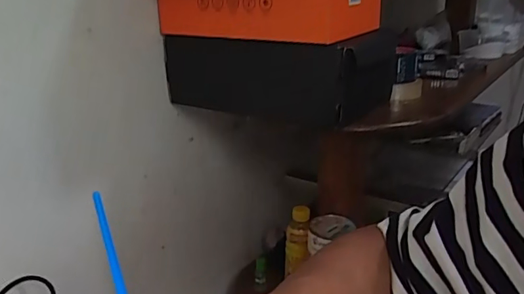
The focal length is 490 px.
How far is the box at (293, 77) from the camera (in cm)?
76.3
